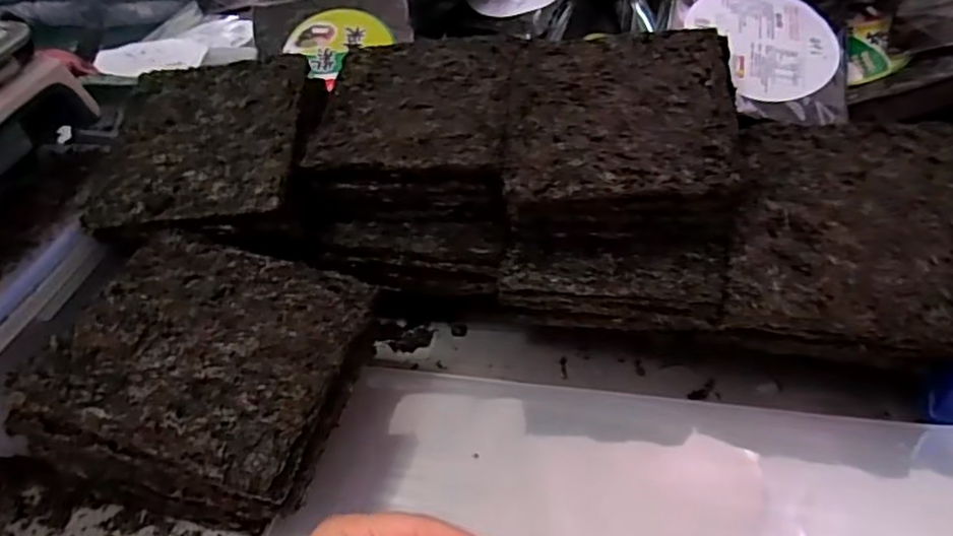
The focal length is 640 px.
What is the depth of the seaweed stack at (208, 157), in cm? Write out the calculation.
Edges: (89, 180), (289, 179)
True size ≈ 18.5 cm
Size in the image = √((289 − 89)² + (180 − 179)²) = 200 px
Distance from the camera = focal length × true size ÷ size in the image = 640 × 18.5 ÷ 200 = 59.2 cm
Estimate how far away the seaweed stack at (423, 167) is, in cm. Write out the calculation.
Edges: (420, 41), (420, 292)
True size ≈ 24.4 cm
Size in the image = 292 − 41 = 251 px
Distance from the camera = focal length × true size ÷ size in the image = 640 × 24.4 ÷ 251 = 62.2 cm
